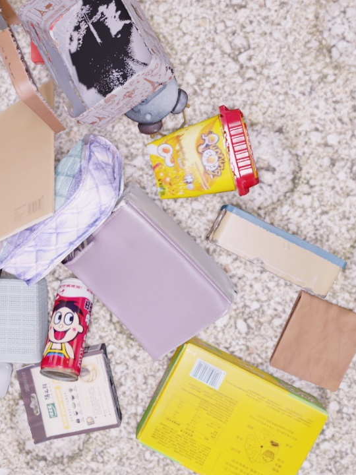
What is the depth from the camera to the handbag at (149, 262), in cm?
80.5
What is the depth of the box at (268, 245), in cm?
79.8
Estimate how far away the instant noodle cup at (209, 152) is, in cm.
79.5
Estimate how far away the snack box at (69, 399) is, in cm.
85.9
